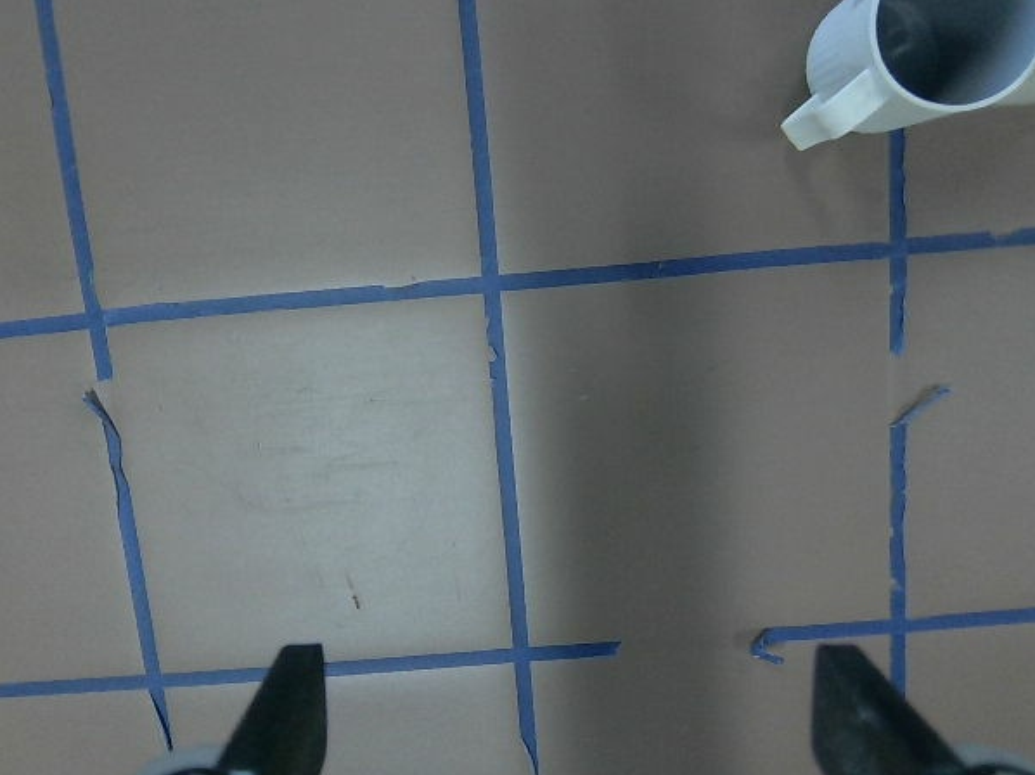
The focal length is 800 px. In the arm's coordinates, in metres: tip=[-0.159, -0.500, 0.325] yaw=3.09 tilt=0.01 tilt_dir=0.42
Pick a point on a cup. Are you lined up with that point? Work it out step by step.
Cup: pixel (937, 37)
Spot straight below the gripper: (530, 407)
Offset right in the image: about 0.232 m
Offset up in the image: about 0.206 m
Image right, in the arm's axes = (cos(yaw), sin(yaw)) = (cos(3.09), sin(3.09)) = (-0.999, 0.052)
Image up, in the arm's axes = (-sin(yaw), cos(yaw)) = (-0.052, -0.999)
Move = offset right * image right + offset up * image up = 0.232 * (-0.999, 0.052) + 0.206 * (-0.052, -0.999) = (-0.242, -0.194) m
New position = tip + move = (-0.159, -0.500) + (-0.242, -0.194) = (-0.401, -0.694) m
Distance to move = sqrt((-0.242)^2 + (-0.194)^2) = 0.310 m
Lined up (within 0.02 m)? 0.310 >= 0.02, so no
